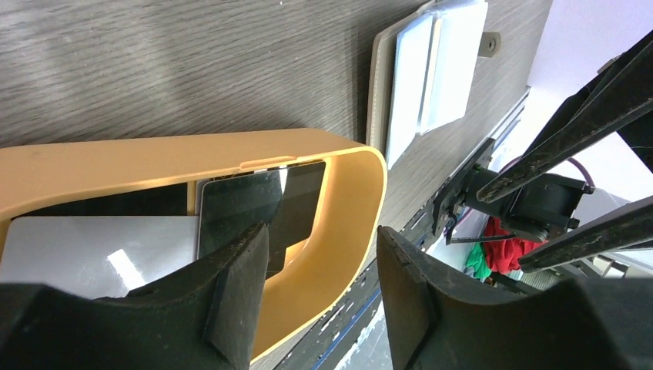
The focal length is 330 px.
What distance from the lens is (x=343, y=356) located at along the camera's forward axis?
37.5 cm

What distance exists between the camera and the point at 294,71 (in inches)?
6.49

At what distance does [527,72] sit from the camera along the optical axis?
0.595 metres

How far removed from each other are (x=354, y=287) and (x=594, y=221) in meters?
0.244

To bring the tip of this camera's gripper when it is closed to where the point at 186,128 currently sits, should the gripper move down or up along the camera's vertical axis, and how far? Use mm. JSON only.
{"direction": "up", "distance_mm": 41}

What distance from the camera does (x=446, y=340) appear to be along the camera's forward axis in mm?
62

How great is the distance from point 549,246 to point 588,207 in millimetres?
352

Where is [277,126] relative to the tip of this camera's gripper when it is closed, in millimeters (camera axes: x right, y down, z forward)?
(-22, -49, 20)

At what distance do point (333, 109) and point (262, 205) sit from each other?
7.2cm

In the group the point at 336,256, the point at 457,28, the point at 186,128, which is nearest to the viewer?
the point at 186,128

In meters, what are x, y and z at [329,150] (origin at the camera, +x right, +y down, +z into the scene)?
(0.002, -0.015, 0.140)

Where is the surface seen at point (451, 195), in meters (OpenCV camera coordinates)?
(0.172, 0.011, 0.456)

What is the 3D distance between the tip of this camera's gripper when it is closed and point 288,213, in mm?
47

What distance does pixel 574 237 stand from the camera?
4.50 inches

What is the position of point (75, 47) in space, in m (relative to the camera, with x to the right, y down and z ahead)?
(-0.073, -0.041, 0.095)

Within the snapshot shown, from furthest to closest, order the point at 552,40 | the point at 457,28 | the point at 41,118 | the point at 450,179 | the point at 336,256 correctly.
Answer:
the point at 552,40 → the point at 450,179 → the point at 457,28 → the point at 336,256 → the point at 41,118

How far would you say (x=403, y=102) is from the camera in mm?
226

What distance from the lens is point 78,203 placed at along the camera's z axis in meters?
0.107

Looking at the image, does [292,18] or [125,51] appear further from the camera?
[292,18]

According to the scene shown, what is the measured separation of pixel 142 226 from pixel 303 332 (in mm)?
197

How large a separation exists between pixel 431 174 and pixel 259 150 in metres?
0.304

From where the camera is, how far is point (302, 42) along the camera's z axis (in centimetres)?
16.1

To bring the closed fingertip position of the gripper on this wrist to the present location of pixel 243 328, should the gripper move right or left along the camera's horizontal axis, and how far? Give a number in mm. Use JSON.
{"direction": "left", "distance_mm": 24}

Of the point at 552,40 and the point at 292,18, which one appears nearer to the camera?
the point at 292,18

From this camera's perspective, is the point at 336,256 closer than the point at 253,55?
No

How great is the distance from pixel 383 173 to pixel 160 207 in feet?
0.356

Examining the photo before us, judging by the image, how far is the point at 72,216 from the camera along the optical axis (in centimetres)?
10.7
